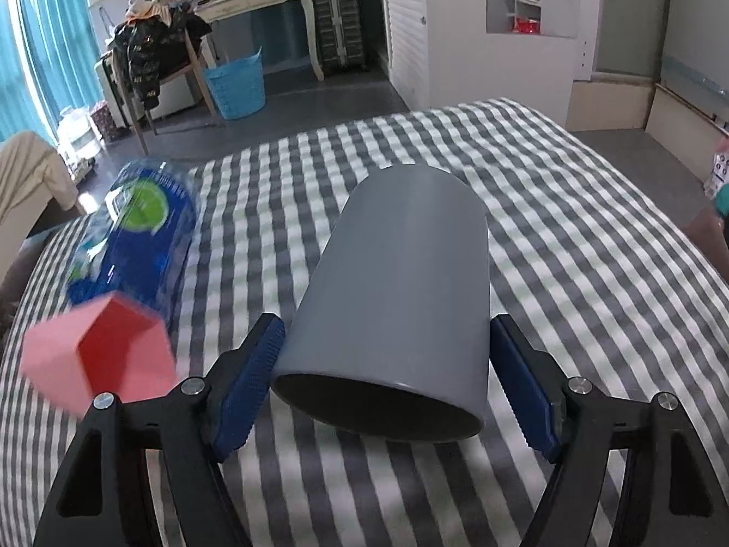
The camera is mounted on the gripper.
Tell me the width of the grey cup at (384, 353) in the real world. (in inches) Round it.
The width of the grey cup at (384, 353) is 2in.
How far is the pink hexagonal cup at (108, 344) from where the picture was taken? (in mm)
The depth of the pink hexagonal cup at (108, 344) is 121mm.
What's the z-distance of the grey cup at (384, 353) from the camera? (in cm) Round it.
The camera sees the grey cup at (384, 353) at a depth of 8cm.
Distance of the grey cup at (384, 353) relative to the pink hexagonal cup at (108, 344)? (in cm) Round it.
The estimated distance from the grey cup at (384, 353) to the pink hexagonal cup at (108, 344) is 15cm.
